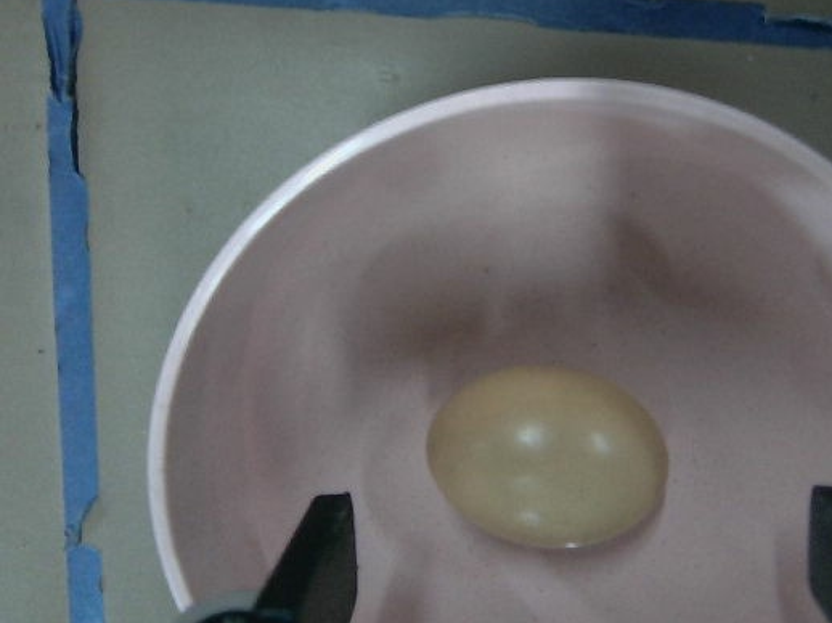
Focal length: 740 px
Do you know how wide the egg is? Use centimetres. A rough figure will do. Approx. 6cm
How far into the scene is the egg, counting from the camera? Use centimetres. A rough figure will do. Approx. 16cm
